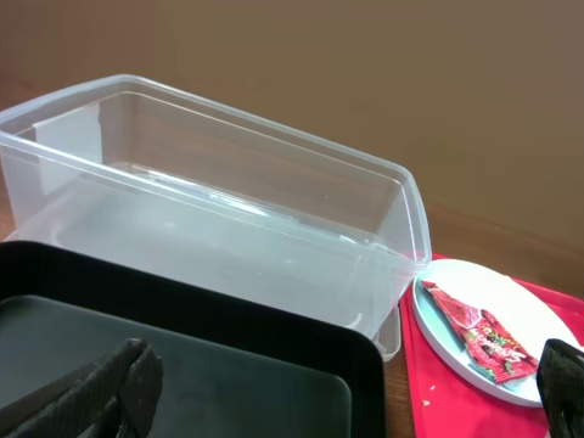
To aim at the red wrapper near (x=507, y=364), where should the TCP go, across and up or down? Give it in m.
Answer:
0.133 to the right; 0.182 down
Which direction, up or down in its own view, must the hand go to point right at the black tray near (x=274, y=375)?
Answer:
down
To get my fingers lined up with the black tray, which way and how far do I move sideways? Give it in m.
Answer:
0.054 to the left
How far in front of the end effector tip, along its axis, is the black tray? Give it in m.
Answer:
0.133
